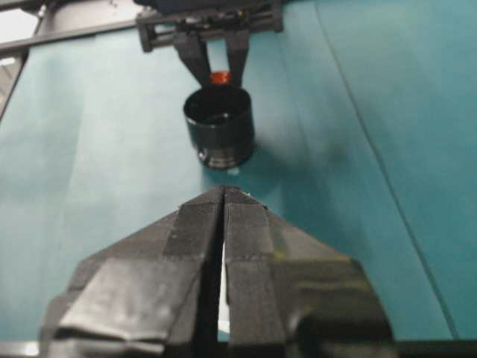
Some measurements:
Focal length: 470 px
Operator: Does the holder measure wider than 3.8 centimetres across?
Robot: yes
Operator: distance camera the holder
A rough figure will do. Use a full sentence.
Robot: The camera is separated from the holder by 46 centimetres.
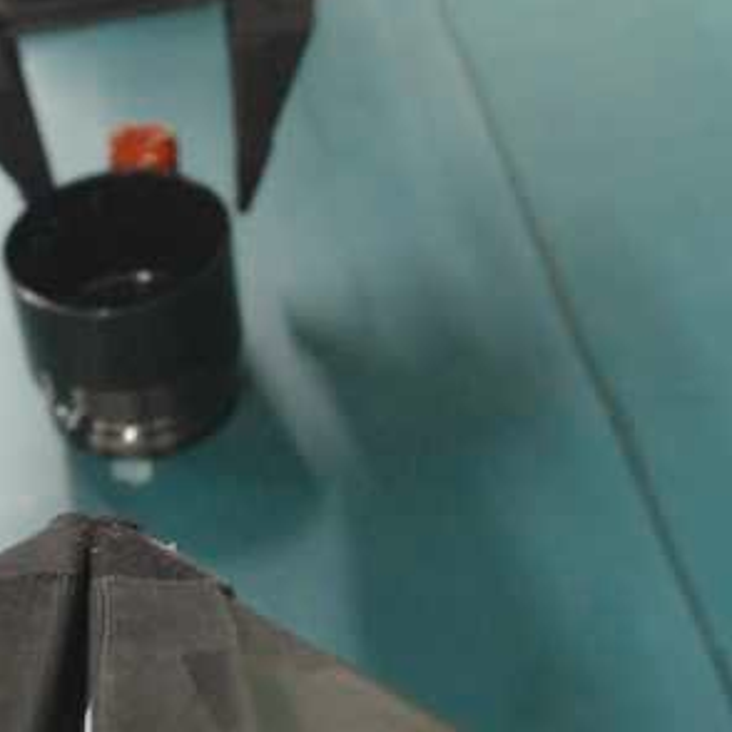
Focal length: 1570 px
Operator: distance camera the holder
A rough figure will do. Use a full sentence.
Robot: The camera is separated from the holder by 46 centimetres.
